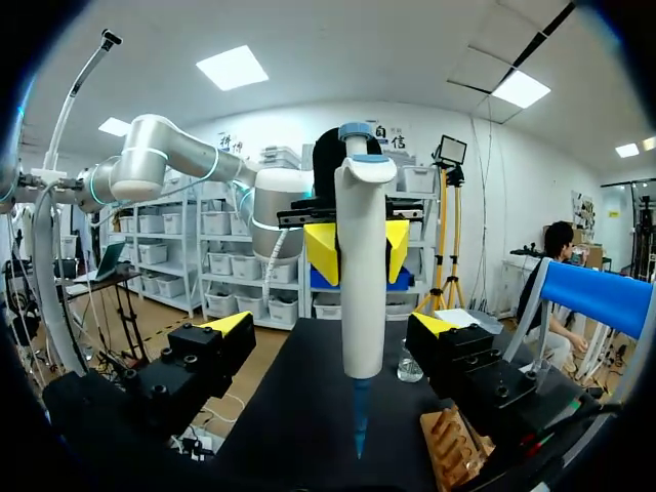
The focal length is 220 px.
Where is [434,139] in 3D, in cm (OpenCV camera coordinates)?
(121.7, -118.8, 218.6)

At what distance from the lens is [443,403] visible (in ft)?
0.894

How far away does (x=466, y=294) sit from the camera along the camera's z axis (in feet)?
7.308

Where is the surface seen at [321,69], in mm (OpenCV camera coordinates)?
(-108, -1689, 1660)

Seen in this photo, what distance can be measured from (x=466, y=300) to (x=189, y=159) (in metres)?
2.880

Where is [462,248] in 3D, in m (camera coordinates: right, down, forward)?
(1.534, 0.109, 2.211)

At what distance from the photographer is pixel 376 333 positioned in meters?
0.107

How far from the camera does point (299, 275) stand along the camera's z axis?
1.870m

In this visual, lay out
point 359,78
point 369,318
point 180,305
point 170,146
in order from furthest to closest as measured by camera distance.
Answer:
point 180,305 > point 359,78 > point 170,146 > point 369,318

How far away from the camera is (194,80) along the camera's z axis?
1499mm

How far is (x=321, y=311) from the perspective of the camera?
1918 millimetres

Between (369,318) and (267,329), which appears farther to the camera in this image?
(267,329)

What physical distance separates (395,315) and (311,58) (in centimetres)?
256.7

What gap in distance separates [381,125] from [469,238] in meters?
1.689

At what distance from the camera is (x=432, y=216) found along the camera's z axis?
2.105 meters

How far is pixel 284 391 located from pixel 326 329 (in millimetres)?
300

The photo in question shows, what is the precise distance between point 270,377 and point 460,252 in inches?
97.20

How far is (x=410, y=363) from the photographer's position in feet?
1.173

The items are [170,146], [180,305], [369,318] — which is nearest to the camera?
[369,318]

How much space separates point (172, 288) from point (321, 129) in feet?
9.003

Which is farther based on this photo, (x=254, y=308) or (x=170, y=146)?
(x=254, y=308)

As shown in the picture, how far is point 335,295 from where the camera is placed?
215.8 cm

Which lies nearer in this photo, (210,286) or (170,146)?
(170,146)
